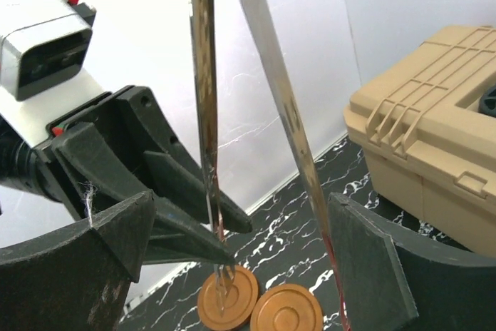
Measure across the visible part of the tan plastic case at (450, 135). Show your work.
Actual span ~ 29.7 cm
Opposite edges: (450, 26), (450, 236)
Apparent span = 236 - 26 = 210 px
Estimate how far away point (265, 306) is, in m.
0.473
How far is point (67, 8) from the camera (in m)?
0.157
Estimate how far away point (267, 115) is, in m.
0.621
